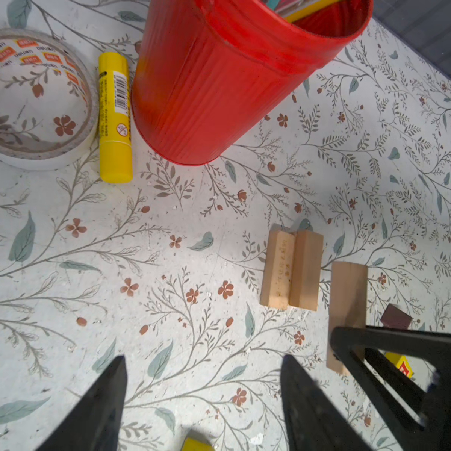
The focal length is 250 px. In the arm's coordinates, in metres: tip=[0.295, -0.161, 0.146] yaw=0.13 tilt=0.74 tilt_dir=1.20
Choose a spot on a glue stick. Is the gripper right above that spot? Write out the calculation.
Glue stick: pixel (115, 117)
Spot straight below the gripper: (137, 316)
Error right in the image: about -0.027 m
Error up in the image: about 0.149 m
Image right, in the arm's axes = (cos(yaw), sin(yaw)) = (cos(0.13), sin(0.13)) = (0.992, 0.130)
Image up, in the arm's axes = (-sin(yaw), cos(yaw)) = (-0.130, 0.992)
Move = error right * image right + error up * image up = -0.027 * (0.992, 0.130) + 0.149 * (-0.130, 0.992) = (-0.046, 0.144) m
Target = tip + move = (0.295, -0.161) + (-0.046, 0.144) = (0.249, -0.017) m
Distance to move = sqrt((-0.046)^2 + 0.144^2) = 0.151 m
Lined up (within 0.02 m)? 0.151 >= 0.02, so no
